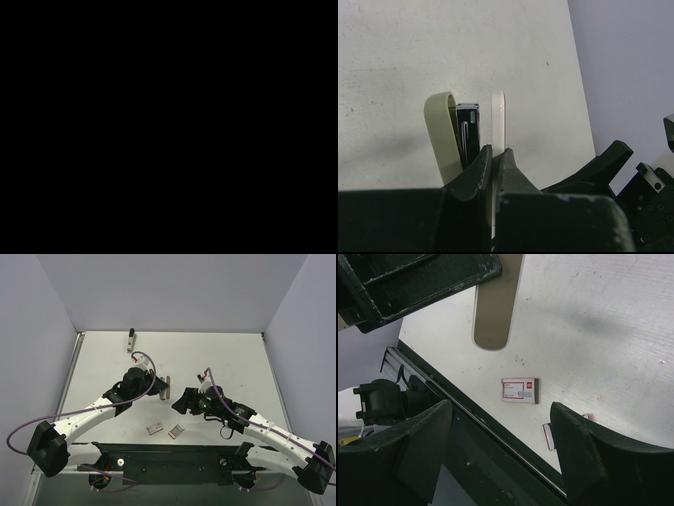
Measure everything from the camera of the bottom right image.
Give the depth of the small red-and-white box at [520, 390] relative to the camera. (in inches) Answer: The range from the camera to the small red-and-white box at [520, 390] is 13.0 in.
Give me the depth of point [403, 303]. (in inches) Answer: The estimated depth of point [403, 303] from the camera is 5.2 in.
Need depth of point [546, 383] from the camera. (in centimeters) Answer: Seen from the camera, point [546, 383] lies at a depth of 31.6 cm.
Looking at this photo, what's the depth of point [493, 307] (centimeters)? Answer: Measured from the camera, point [493, 307] is 14.1 cm away.
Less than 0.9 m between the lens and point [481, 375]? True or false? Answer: True.
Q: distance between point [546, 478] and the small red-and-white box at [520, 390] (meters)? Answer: Measured in 3D, the distance from point [546, 478] to the small red-and-white box at [520, 390] is 0.140 m.
